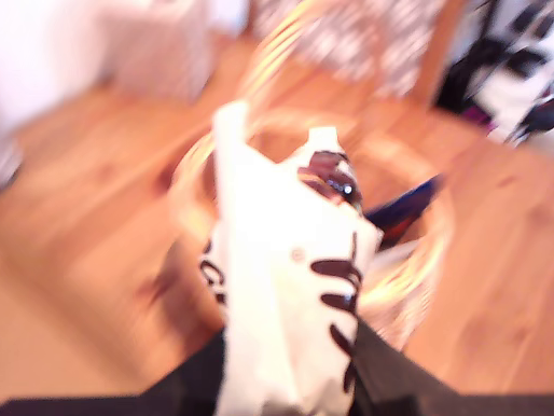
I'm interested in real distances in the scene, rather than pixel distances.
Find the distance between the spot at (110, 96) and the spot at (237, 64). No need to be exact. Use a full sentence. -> Between the spot at (110, 96) and the spot at (237, 64), the distance is 0.19 m.
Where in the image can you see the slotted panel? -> No slotted panel in view, so I can't say.
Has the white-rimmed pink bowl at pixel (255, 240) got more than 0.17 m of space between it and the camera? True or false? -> I don't see a white-rimmed pink bowl.
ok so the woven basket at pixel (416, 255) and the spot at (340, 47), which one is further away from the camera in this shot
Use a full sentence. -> Of the pair the woven basket at pixel (416, 255) and the spot at (340, 47), the one farther out is the spot at (340, 47).
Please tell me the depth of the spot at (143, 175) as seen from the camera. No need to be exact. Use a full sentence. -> Looking through the camera, the spot at (143, 175) is about 0.55 m away.
